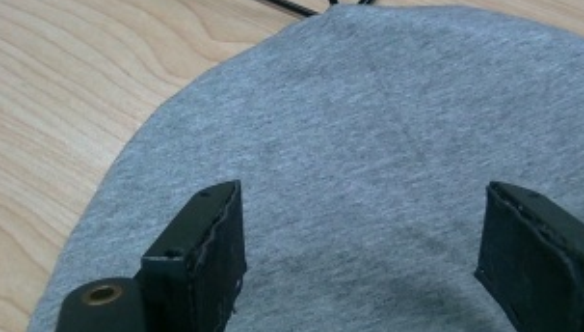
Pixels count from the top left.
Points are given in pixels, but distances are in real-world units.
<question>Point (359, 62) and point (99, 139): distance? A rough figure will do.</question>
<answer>0.10 m or so.</answer>
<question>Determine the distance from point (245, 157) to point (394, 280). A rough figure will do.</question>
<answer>Roughly 0.07 m.</answer>
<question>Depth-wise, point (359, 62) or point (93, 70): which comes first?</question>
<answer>Point (359, 62).</answer>
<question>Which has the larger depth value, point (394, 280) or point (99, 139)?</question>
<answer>That's point (99, 139).</answer>
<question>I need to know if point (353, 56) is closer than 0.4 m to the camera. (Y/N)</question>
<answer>Y</answer>
